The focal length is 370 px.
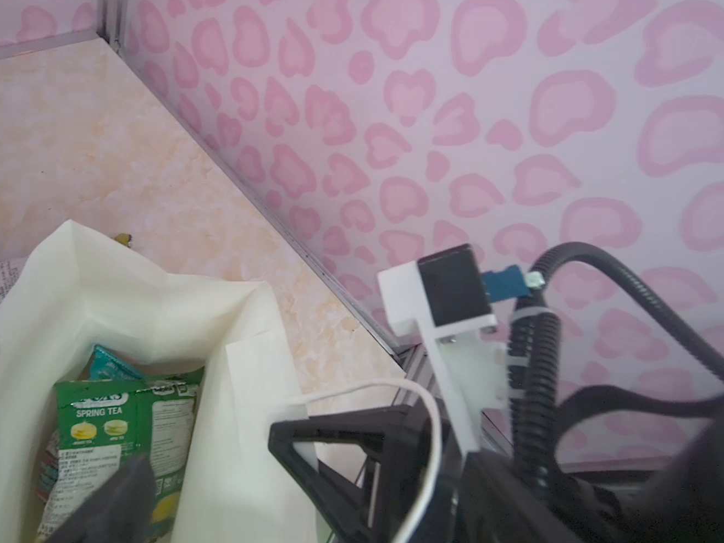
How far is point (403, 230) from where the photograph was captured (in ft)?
1.841

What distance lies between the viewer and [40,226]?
14.80 inches

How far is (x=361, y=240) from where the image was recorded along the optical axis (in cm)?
60.6

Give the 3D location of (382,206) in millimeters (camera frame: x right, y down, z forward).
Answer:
(25, -90, 553)

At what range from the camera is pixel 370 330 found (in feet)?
2.240

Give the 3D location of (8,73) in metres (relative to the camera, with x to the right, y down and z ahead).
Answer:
(-0.464, -0.244, 0.415)

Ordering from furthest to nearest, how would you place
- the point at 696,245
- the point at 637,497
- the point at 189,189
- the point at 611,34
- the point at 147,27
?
1. the point at 147,27
2. the point at 189,189
3. the point at 696,245
4. the point at 611,34
5. the point at 637,497

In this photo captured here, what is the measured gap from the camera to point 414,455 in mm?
169

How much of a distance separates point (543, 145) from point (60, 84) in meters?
0.621

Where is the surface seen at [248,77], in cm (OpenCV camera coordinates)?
(-17.1, -26.9, 52.1)

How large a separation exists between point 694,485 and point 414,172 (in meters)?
0.427

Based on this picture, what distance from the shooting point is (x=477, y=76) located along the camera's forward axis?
412mm

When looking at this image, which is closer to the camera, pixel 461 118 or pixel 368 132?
pixel 461 118

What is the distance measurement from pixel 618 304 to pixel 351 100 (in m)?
0.400

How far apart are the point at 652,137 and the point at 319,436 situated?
1.316 feet

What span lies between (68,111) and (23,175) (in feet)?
0.378

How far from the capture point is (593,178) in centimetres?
42.6

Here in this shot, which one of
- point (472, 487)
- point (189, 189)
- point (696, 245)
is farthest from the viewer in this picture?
point (189, 189)

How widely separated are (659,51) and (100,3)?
70.6cm

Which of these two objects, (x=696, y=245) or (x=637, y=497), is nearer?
(x=637, y=497)

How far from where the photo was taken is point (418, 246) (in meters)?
0.566

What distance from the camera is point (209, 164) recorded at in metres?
0.548

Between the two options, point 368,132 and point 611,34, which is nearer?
point 611,34
